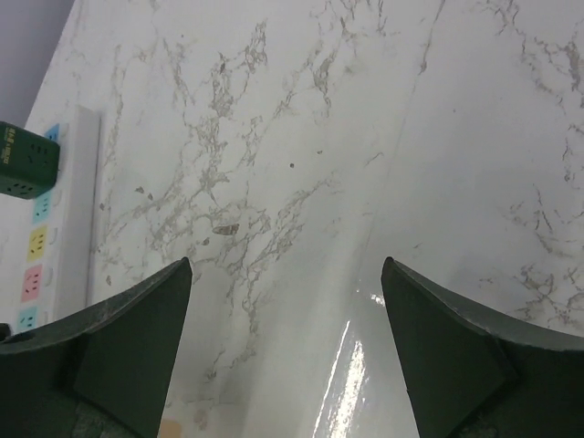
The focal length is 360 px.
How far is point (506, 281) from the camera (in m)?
0.17
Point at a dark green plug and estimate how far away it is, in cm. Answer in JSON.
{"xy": [29, 155], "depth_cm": 35.9}
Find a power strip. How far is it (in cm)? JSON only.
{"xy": [53, 292], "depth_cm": 32.8}
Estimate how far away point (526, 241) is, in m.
0.17
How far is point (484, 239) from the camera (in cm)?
18.1
